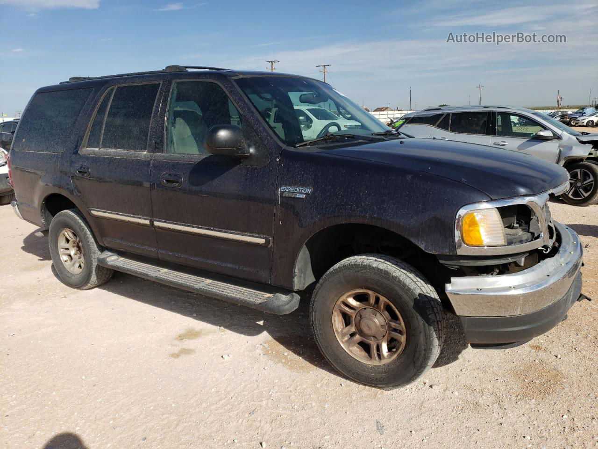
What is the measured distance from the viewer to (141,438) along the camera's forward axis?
2.71m

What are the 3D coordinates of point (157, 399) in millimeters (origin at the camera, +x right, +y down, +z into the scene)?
(-899, 1110, 3070)

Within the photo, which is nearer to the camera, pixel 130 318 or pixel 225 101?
pixel 225 101

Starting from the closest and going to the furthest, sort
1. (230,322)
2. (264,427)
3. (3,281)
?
(264,427)
(230,322)
(3,281)

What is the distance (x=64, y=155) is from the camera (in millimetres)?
4652

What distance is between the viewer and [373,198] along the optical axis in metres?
2.80

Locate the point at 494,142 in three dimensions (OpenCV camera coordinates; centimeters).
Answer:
(362, -151, 897)

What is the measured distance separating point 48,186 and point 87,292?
3.73ft

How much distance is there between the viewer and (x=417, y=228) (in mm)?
2668

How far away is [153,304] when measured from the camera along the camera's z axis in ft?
15.1

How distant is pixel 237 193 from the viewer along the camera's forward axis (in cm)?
336

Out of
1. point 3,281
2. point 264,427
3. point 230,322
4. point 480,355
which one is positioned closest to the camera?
point 264,427

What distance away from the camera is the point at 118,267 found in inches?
172

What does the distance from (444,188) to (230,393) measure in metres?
1.84

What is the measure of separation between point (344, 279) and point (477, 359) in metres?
1.25

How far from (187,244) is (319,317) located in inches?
50.4

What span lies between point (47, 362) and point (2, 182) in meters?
7.69

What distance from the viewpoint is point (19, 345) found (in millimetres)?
3854

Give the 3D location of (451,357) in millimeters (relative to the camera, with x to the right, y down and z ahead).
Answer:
(1089, 952, 3467)

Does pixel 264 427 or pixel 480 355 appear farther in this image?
pixel 480 355

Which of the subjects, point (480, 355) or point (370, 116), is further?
point (370, 116)

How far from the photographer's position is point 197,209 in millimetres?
3596

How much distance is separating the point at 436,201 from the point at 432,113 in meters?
7.76
